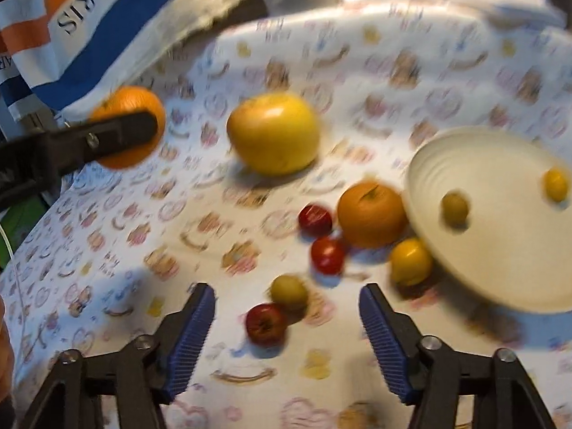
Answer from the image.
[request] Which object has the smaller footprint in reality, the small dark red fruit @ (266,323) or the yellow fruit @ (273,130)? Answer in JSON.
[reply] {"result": "small dark red fruit"}
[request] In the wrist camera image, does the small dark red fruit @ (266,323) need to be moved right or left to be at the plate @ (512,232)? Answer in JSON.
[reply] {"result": "right"}
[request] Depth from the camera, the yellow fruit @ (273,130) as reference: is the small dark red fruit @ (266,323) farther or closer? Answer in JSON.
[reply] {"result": "closer"}
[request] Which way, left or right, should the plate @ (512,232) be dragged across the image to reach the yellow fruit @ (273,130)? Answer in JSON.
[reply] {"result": "left"}
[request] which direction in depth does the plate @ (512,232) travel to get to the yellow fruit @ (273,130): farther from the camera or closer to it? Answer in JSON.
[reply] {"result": "farther"}
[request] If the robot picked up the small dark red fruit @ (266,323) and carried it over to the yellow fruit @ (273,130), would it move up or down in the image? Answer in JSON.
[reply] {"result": "up"}
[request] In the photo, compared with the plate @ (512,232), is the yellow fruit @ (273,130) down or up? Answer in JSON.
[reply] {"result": "up"}
